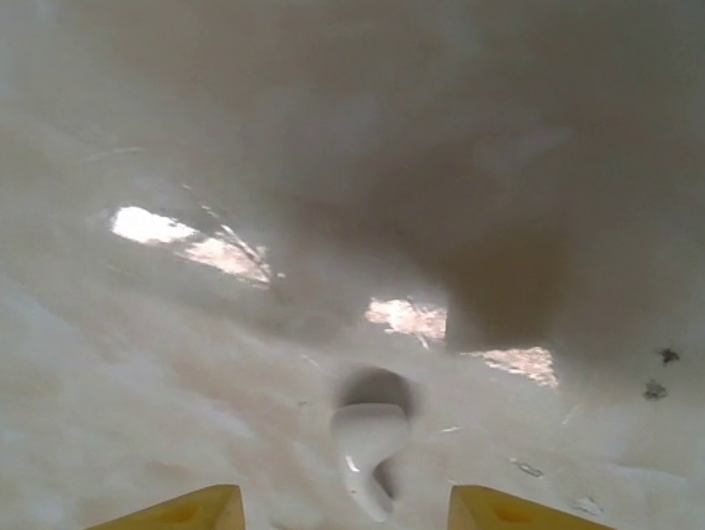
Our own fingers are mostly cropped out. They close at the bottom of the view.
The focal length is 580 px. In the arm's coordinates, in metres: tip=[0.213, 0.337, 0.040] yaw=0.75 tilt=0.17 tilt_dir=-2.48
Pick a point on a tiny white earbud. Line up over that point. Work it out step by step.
Tiny white earbud: pixel (369, 431)
Where the gripper would land: (367, 414)
Gap right in the picture ≈ 0.000 m
Gap up in the picture ≈ -0.004 m
Picture right, in the arm's axes = (cos(yaw), sin(yaw)) = (cos(0.75), sin(0.75)) = (0.732, 0.682)
Picture up, in the arm's axes = (-sin(yaw), cos(yaw)) = (-0.682, 0.732)
Move = gap right × picture right + gap up × picture up = 0.000 × (0.732, 0.682) + (-0.004) × (-0.682, 0.732) = (0.003, -0.003) m
New position = tip + move = (0.213, 0.337) + (0.003, -0.003) = (0.216, 0.334) m
Length of the move = √(0.003² + (-0.003)²) = 0.004 m
Lined up before the move (within 0.02 m)? 0.004 < 0.02, so yes
